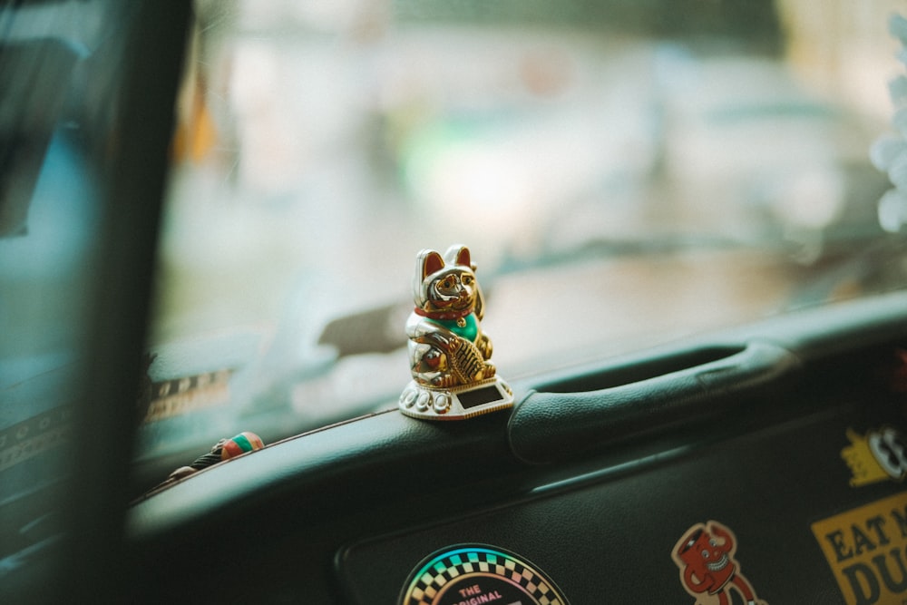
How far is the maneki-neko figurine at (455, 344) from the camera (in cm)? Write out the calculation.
Edges: (424, 249), (469, 418)
Physical size ≈ 9.5 cm
Apparent size = √((469 − 424)² + (418 − 249)²) = 175 px
Focal length ≈ 1460 px
Distance from the camera = focal length × physical size ÷ apparent size = 1460 × 9.5 ÷ 175 = 79.3 cm
